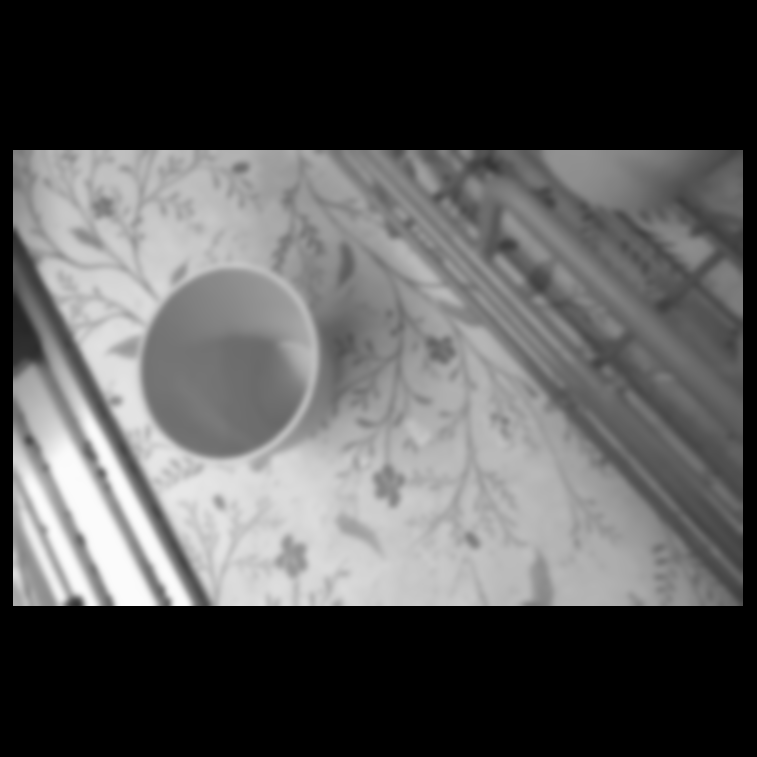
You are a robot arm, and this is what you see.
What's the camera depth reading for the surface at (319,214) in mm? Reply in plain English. 348 millimeters from the camera.
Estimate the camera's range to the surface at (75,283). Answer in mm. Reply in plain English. About 359 millimeters.
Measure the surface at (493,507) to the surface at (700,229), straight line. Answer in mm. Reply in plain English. Close to 170 millimeters.
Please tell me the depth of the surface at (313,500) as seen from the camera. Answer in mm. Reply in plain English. Roughly 330 millimeters.
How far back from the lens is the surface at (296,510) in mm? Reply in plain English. The surface at (296,510) sits about 330 millimeters away.
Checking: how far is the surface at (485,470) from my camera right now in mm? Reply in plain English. Depth: 323 millimeters.
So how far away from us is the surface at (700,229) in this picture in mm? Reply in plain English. 322 millimeters, roughly.
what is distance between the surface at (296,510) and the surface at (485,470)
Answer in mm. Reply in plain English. Just about 102 millimeters.
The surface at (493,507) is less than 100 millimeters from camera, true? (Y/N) N
